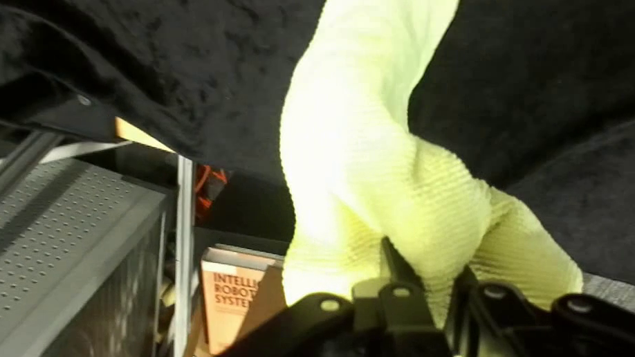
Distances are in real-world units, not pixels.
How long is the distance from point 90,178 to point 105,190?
0.064 m

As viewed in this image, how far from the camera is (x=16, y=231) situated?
1.127 m

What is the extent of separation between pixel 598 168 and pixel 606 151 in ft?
0.046

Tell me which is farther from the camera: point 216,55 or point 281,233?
point 281,233

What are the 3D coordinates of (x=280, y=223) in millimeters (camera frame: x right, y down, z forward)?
(-71, 86, 972)

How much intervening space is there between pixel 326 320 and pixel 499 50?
0.268 meters

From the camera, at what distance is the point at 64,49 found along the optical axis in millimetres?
379

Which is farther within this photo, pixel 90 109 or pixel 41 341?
pixel 41 341

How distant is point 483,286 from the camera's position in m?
0.130

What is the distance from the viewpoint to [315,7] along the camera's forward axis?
339mm

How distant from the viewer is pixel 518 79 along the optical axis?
334 mm

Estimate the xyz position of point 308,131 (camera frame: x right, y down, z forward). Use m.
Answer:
(-0.003, -0.014, 0.159)

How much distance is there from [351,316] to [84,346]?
3.772ft

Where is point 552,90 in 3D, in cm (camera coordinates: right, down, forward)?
(15.4, -5.8, 33.2)

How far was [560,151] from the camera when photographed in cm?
35.1

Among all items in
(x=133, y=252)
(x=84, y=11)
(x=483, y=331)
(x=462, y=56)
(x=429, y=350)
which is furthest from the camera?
(x=133, y=252)

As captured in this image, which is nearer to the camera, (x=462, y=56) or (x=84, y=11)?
(x=462, y=56)

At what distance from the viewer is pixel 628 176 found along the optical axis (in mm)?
350

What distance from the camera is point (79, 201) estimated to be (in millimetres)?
1265

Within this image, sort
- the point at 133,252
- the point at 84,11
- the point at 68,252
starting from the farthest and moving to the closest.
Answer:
the point at 133,252, the point at 68,252, the point at 84,11

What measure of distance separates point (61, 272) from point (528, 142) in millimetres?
1001

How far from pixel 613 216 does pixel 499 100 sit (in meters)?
0.126

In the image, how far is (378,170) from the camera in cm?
14.8
